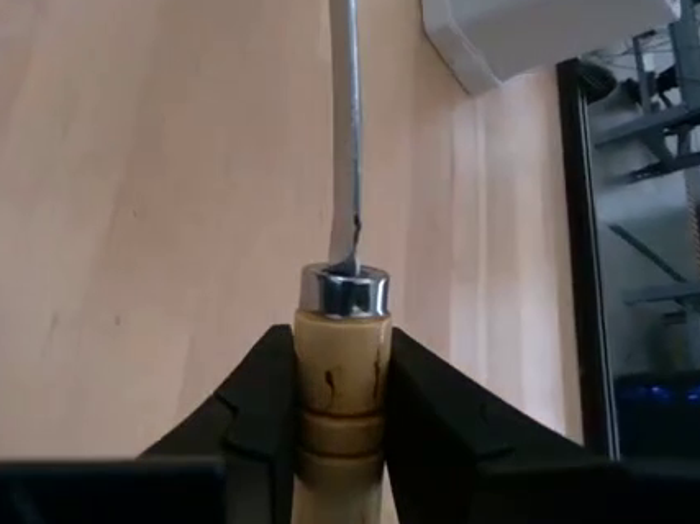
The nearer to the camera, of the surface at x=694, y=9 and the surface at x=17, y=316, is the surface at x=17, y=316.
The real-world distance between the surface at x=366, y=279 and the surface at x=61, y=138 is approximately 6.6 inches.
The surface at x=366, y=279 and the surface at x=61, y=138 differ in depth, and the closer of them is the surface at x=366, y=279.
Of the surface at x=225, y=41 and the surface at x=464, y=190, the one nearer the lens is the surface at x=225, y=41.
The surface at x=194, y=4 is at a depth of 10.3 inches.
